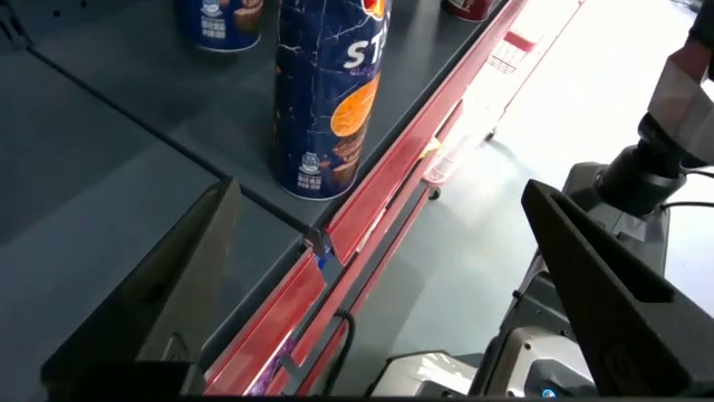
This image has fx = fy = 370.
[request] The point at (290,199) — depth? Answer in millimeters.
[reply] 273 millimeters
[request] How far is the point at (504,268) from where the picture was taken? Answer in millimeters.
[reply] 1518 millimeters
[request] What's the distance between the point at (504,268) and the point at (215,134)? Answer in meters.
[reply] 1.453 meters
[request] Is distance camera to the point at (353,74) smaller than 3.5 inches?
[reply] No
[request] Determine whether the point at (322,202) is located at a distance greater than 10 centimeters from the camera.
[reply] Yes
